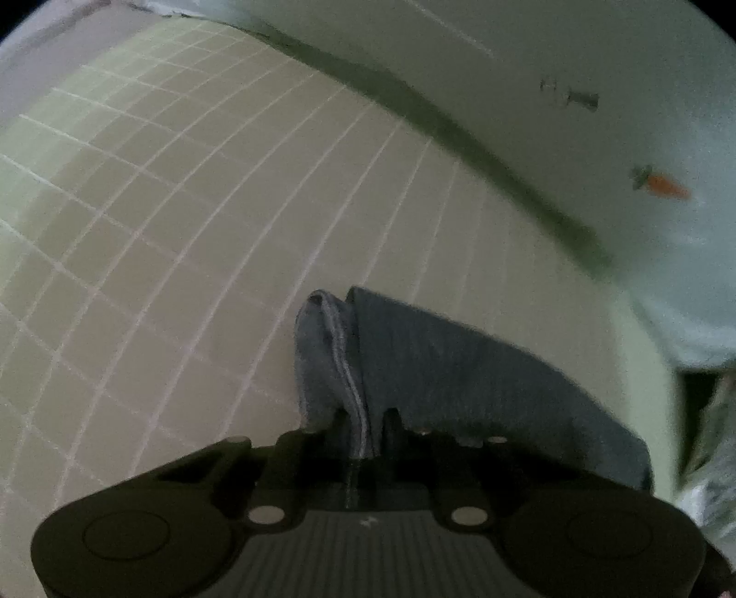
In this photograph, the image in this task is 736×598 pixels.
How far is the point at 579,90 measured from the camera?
0.194 m

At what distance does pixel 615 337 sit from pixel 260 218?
1.592 feet

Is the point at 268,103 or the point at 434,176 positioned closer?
the point at 268,103

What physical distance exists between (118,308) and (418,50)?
0.301 m

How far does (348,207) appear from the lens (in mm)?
264

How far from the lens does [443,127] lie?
1.022 ft

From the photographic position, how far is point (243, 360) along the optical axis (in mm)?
194

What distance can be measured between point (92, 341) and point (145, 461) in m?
0.078

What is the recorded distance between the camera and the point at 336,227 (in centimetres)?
25.3

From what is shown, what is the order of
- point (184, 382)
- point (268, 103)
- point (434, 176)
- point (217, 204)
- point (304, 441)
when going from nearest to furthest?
point (304, 441) → point (184, 382) → point (217, 204) → point (268, 103) → point (434, 176)

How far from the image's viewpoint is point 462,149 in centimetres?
33.3

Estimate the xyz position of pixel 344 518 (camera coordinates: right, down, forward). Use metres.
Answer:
(-0.004, 0.038, 0.055)

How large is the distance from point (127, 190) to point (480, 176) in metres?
0.355

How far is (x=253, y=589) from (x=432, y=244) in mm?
283

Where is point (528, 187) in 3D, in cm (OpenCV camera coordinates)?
(18.2, -14.2, 33.9)

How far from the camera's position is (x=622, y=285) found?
407 mm

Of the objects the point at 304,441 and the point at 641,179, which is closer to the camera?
the point at 304,441

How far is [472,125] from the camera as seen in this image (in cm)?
29.1

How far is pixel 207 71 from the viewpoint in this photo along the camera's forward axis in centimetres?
25.1

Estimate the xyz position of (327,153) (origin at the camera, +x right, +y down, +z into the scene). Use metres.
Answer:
(-0.036, -0.139, 0.275)

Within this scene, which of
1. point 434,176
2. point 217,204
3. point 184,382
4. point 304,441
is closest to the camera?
point 304,441

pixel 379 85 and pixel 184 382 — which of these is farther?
pixel 379 85

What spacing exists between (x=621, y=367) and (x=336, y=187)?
45.5 cm
